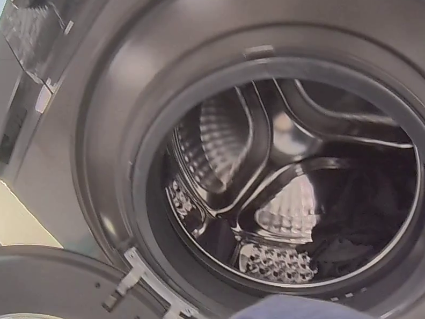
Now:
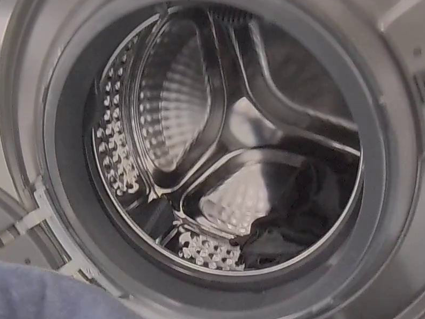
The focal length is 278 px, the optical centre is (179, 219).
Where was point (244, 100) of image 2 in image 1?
[284, 116]
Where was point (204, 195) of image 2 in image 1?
[258, 209]
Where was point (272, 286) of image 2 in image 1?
[357, 292]
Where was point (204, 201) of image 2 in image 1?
[259, 214]
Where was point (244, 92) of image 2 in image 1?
[284, 110]
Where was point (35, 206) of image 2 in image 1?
[128, 266]
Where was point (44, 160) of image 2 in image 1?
[133, 225]
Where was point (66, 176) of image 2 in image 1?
[158, 236]
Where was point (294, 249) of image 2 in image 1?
[365, 251]
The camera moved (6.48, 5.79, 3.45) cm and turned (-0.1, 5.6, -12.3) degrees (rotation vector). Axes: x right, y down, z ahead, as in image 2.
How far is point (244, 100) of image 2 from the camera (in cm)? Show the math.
Same point in image 1: (284, 116)
Lens distortion: too large to triangulate
Depth ~ 42.7 cm
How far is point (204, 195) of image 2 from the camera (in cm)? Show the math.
Same point in image 1: (258, 209)
Lens distortion: small
Corrected for the turn = (258, 209) rotated by (0.1, -5.6, 12.3) degrees = (230, 223)
Disparity in y = 223 - 195 = 28 px
Pixels from centre = 223 - 219 = 4 px
Depth = (focal length * move down - pixels from centre * move ahead) / disparity = (278 * 5.79 - 4 * 3.45) / 28 = (1609.62 - 13.8) / 28 = 1595.82 / 28 = 57.0 cm
